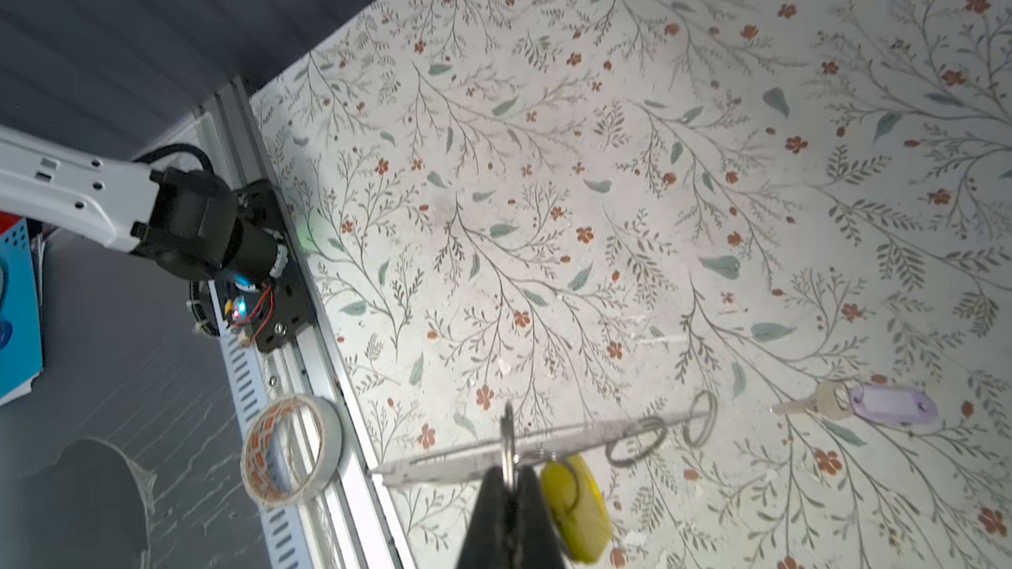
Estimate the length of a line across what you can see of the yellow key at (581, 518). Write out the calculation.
Real size ≈ 2.1 cm
Opposite edges: (559, 463), (598, 558)
Size in pixels = sqrt((598 - 559)^2 + (558 - 463)^2) = 103 px
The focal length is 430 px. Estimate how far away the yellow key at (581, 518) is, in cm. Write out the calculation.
Distance from the camera = focal length * real size / size in pixels = 430 * 2.1 / 103 = 8.8 cm
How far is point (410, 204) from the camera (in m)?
0.485
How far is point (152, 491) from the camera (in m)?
0.458
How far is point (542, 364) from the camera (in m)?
0.389
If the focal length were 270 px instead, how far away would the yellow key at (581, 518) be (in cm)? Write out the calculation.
Distance from the camera = focal length * real size / size in pixels = 270 * 2.1 / 103 = 5.5 cm
